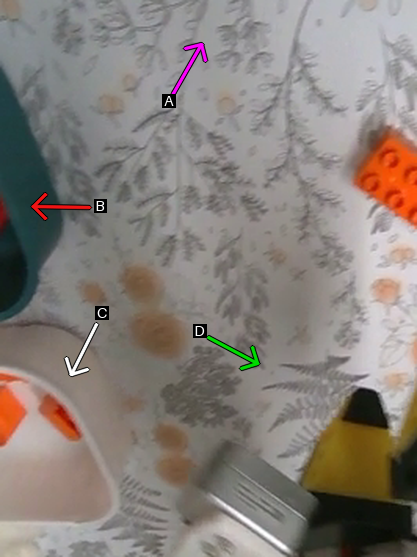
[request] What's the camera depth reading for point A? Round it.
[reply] 13 inches
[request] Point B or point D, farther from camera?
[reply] point D
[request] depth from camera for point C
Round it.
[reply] 17 inches
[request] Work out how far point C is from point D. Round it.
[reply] 5 inches
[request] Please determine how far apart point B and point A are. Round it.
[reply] 5 inches
